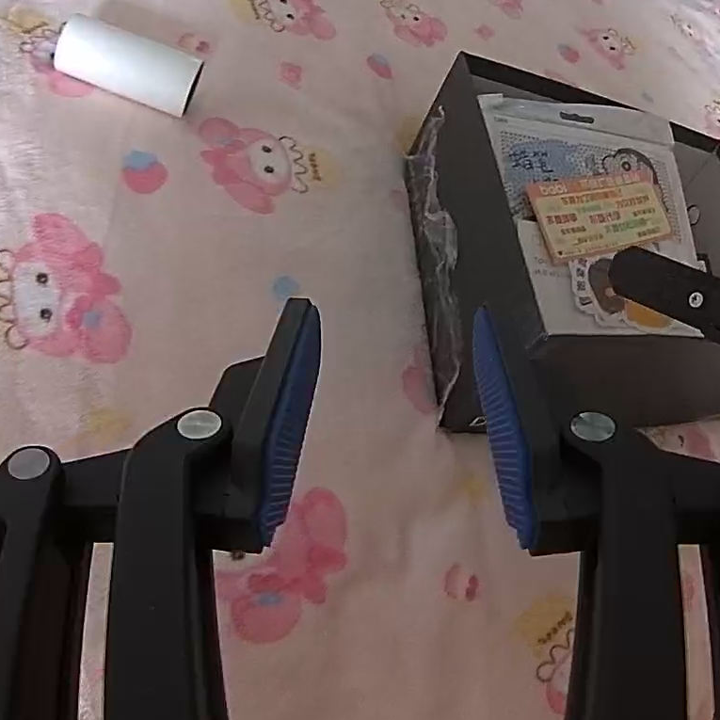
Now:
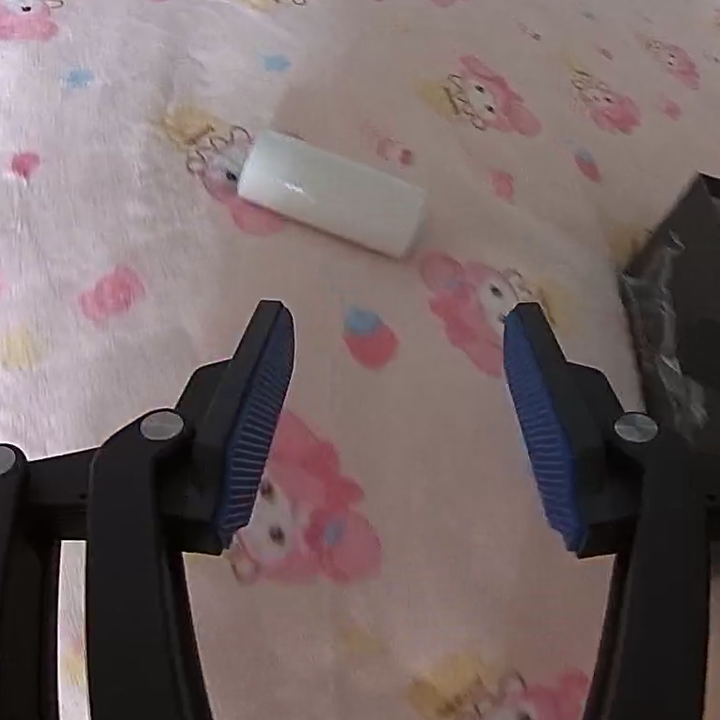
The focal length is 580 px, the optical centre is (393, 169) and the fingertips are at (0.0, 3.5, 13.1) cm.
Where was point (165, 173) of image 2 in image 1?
[1, 51]
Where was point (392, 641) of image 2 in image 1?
[134, 421]
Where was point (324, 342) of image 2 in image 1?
[105, 172]
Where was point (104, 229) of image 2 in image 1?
out of view
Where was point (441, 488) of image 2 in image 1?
[190, 292]
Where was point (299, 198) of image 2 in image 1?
[99, 69]
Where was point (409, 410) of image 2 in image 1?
[169, 228]
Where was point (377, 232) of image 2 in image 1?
[160, 96]
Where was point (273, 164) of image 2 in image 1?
[79, 42]
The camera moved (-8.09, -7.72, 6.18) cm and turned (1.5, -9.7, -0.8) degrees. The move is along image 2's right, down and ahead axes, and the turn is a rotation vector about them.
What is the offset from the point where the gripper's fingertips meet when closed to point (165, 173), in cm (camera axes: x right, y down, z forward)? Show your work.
Same point in image 1: (1, 51)
Lens distortion: too large to triangulate
Estimated depth ≈ 30.4 cm
Right of the camera ≈ -12.6 cm
Down from the camera ≈ 0.2 cm
From the fingertips = (right, down, depth) − fingertips = (-12.6, 0.2, 30.4) − (0.0, 3.5, 13.1) = (-12.6, -3.3, 17.3) cm
If I closed now, would that point be between the fingertips? no
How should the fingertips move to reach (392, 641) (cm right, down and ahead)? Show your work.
Same point in image 1: (134, 421)
Lens distortion: too large to triangulate
Estimated depth ≈ 18.5 cm
Right of the camera ≈ 0.0 cm
Down from the camera ≈ 20.0 cm
From the fingertips = (right, down, depth) − fingertips = (0.0, 20.0, 18.5) − (0.0, 3.5, 13.1) = (0.0, 16.5, 5.4) cm
If I closed now, would that point be between the fingertips? no
